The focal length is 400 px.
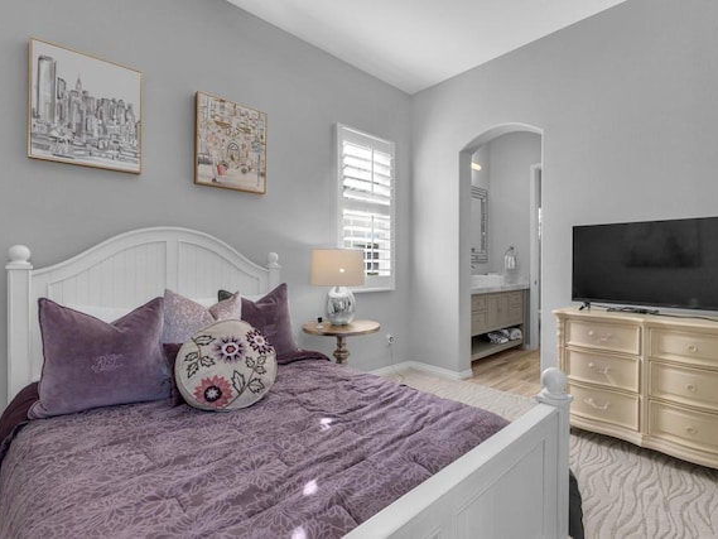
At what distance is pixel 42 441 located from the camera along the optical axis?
1.25m

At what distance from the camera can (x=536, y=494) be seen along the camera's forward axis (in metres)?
1.26

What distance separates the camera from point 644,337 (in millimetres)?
2293

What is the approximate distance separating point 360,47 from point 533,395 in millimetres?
3252

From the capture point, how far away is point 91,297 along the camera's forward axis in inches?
81.2

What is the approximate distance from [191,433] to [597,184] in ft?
9.70

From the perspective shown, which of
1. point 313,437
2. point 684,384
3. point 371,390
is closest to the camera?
point 313,437

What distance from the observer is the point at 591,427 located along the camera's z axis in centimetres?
251

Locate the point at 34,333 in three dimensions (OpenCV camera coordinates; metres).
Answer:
(-1.53, 0.30, 1.87)

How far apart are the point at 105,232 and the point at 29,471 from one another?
4.63 ft

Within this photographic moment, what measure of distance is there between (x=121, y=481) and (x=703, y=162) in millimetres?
3242

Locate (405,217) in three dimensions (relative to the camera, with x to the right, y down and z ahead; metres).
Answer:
(0.48, -0.53, 4.07)

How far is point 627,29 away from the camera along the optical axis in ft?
8.88

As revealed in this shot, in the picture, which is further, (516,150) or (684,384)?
(516,150)

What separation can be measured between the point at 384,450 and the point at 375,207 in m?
2.79

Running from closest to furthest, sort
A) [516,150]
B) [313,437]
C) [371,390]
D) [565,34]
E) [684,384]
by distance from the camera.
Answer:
1. [313,437]
2. [371,390]
3. [684,384]
4. [565,34]
5. [516,150]

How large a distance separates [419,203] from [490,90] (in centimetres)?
119

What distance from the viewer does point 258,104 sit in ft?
9.42

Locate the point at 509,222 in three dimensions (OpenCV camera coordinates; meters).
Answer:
(2.05, -0.64, 5.39)

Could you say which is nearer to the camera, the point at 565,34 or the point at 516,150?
the point at 565,34

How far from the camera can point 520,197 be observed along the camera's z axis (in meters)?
5.23

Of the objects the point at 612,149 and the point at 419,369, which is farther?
the point at 419,369

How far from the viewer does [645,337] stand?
7.51ft
